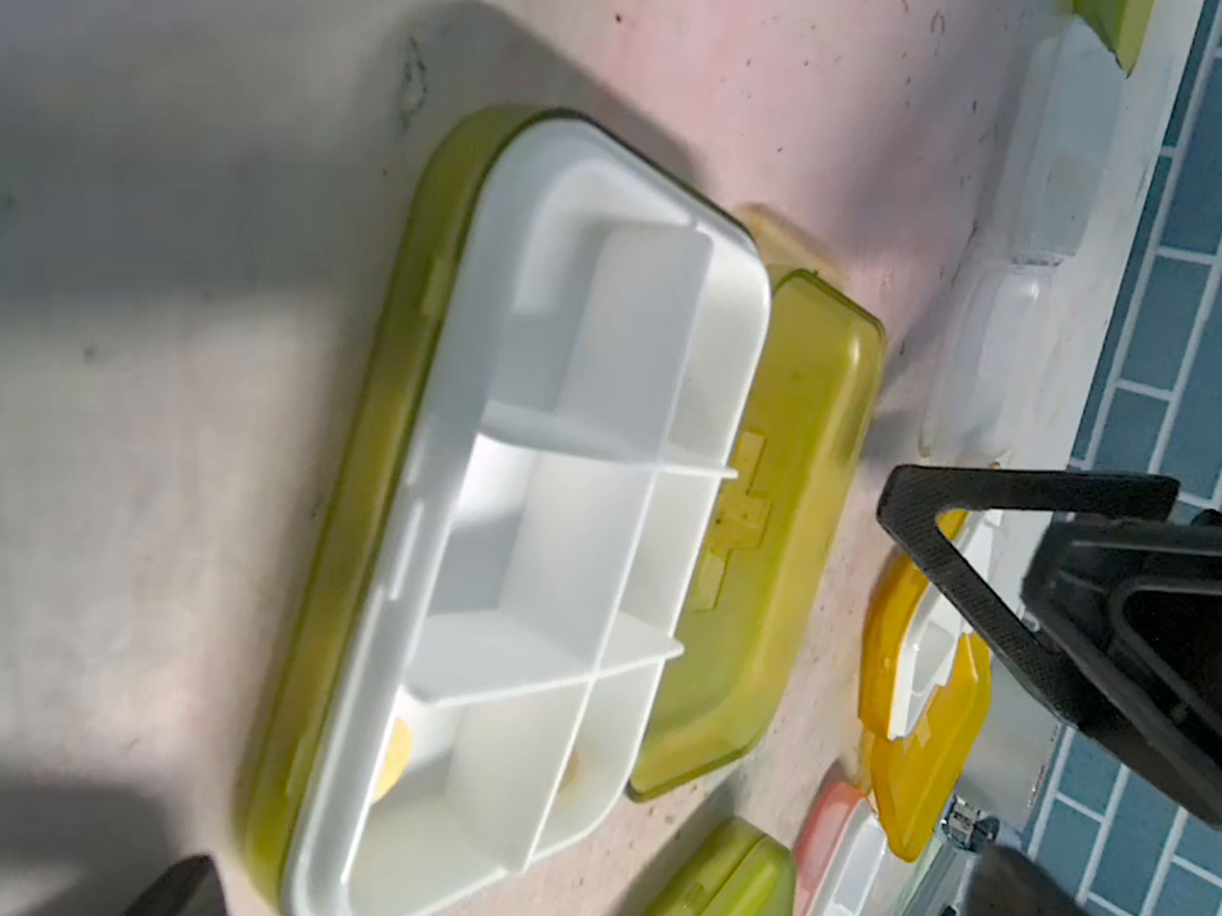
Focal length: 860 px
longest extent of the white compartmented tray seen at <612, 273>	92 millimeters
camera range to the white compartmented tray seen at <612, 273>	112 millimeters
